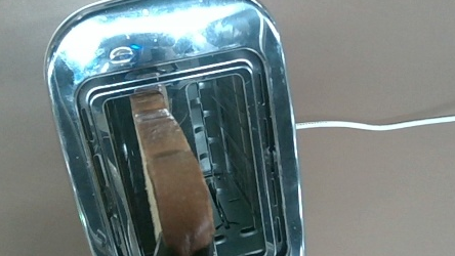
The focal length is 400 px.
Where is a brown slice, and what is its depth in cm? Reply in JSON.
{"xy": [176, 186], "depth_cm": 15.1}
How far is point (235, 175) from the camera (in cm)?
35.5
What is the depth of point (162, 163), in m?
0.163
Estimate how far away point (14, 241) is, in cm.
43.9
